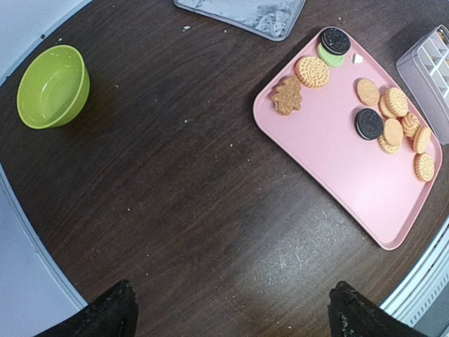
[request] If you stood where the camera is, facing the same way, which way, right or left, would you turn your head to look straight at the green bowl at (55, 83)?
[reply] left
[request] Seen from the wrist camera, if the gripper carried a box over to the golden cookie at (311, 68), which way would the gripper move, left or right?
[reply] right
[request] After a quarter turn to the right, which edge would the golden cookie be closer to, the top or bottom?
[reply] bottom
